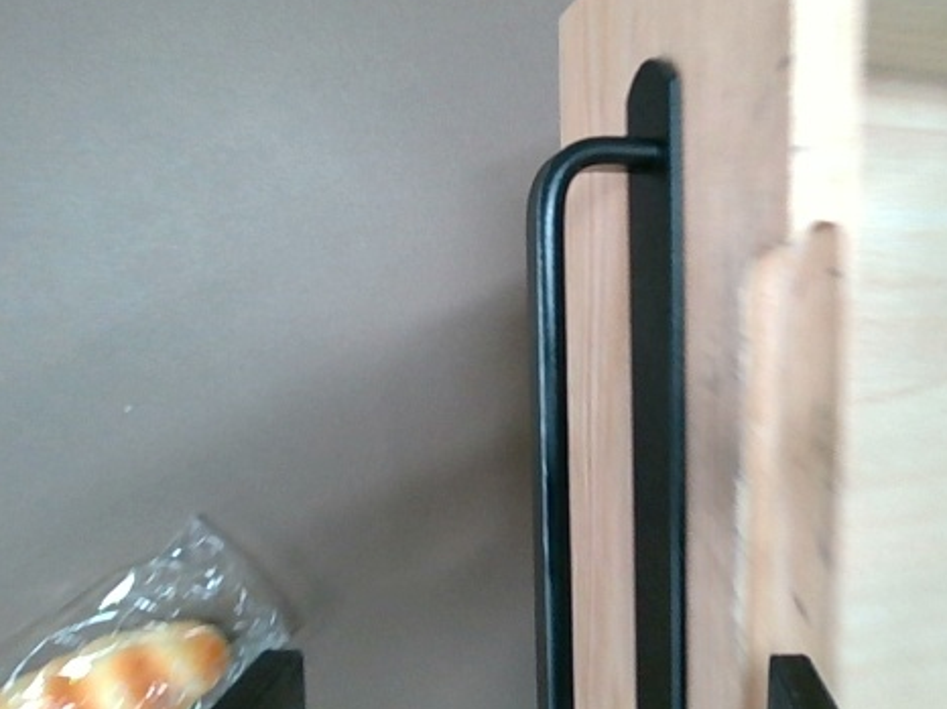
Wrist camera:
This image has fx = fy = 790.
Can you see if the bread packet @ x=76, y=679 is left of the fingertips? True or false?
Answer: true
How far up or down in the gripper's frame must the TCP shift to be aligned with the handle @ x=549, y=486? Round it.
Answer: up by 0.02 metres
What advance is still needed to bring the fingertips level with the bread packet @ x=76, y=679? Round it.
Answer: approx. 0.19 metres
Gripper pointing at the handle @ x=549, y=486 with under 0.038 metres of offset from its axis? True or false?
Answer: true
